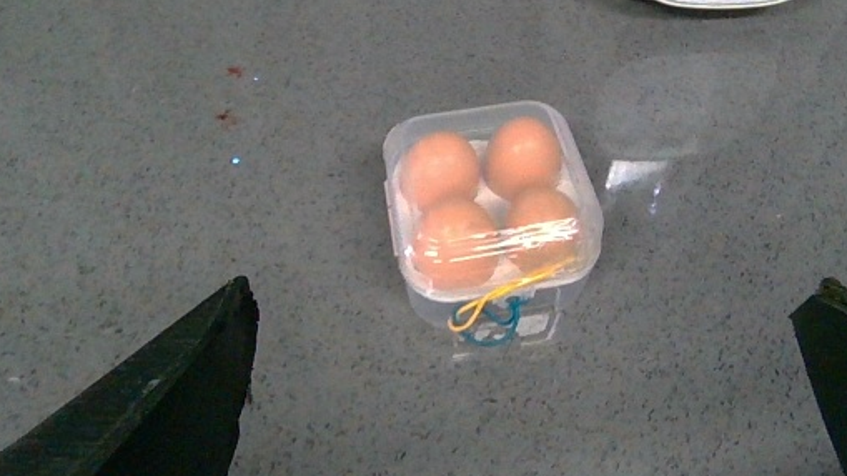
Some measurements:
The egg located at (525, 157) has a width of 0.039 meters.
